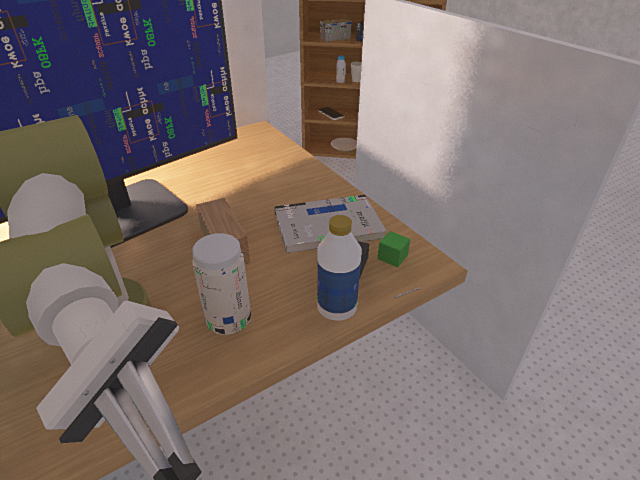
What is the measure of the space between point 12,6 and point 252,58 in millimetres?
580

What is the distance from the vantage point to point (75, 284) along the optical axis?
40.8 centimetres

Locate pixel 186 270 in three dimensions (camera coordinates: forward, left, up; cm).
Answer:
(75.6, 22.4, -5.1)

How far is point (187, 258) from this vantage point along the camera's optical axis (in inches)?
30.73

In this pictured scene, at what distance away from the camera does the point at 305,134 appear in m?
2.440

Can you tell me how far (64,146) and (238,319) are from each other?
30.5 centimetres

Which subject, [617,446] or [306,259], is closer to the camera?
[306,259]

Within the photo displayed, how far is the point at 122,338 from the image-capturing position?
1.189 ft

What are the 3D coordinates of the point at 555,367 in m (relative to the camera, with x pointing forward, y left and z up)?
(1.406, -0.734, -0.397)

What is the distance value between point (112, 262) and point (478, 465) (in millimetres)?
1049

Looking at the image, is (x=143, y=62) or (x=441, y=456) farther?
(x=441, y=456)

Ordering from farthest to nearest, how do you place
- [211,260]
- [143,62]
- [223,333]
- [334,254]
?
[143,62]
[223,333]
[334,254]
[211,260]

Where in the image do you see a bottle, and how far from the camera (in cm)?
(338,270), 60.9 cm

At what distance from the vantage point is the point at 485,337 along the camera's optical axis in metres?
1.287

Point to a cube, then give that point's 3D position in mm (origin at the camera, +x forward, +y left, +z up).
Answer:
(393, 249), at (746, -122, -16)

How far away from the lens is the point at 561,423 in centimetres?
126.0

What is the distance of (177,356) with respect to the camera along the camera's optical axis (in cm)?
61.9

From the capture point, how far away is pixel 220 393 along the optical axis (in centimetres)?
57.5

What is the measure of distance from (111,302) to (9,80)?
0.435 meters
